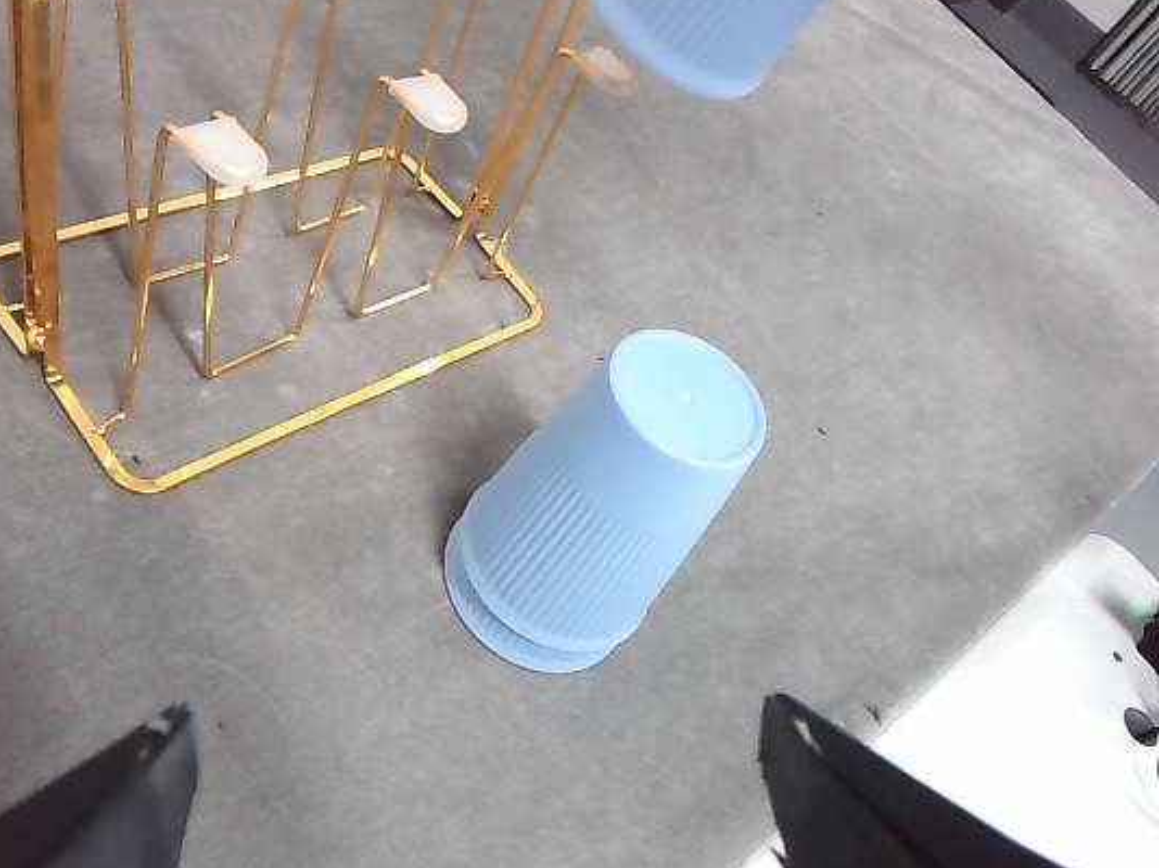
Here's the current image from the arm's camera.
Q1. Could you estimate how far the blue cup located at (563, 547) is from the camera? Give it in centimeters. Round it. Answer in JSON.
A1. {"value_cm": 34}

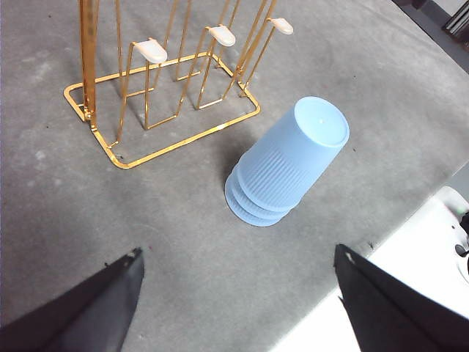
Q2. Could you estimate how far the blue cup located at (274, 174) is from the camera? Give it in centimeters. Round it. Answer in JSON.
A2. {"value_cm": 32}

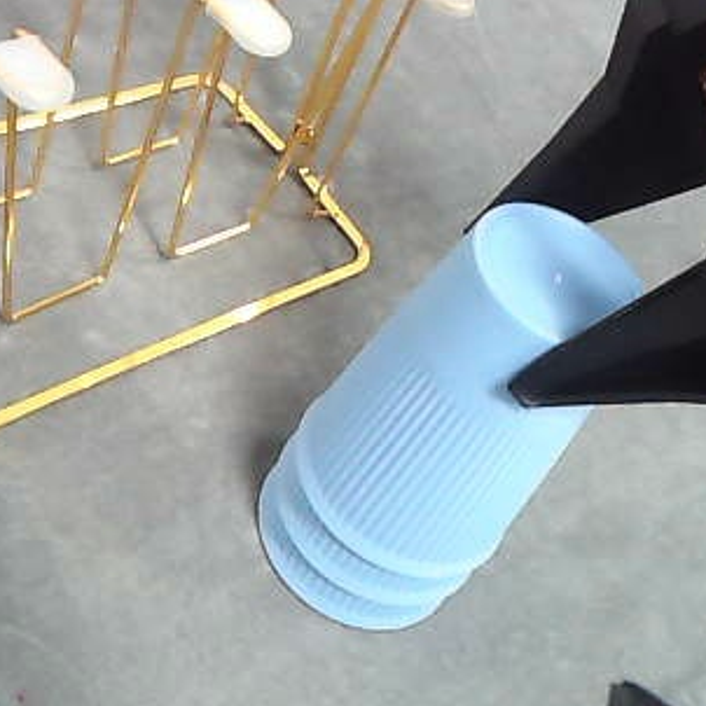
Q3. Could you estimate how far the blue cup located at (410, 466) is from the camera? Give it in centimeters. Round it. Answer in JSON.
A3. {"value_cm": 33}

